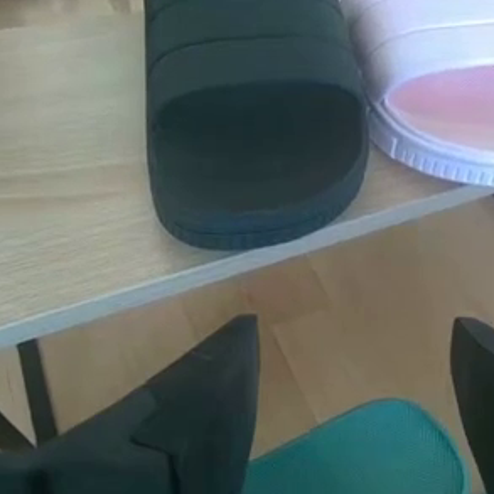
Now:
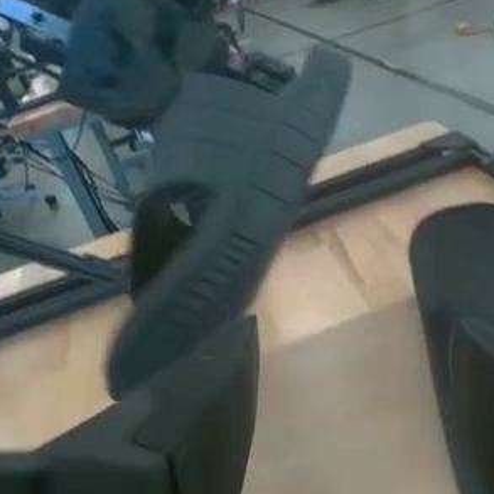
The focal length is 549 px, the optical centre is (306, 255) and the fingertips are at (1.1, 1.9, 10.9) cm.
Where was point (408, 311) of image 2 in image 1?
[145, 19]
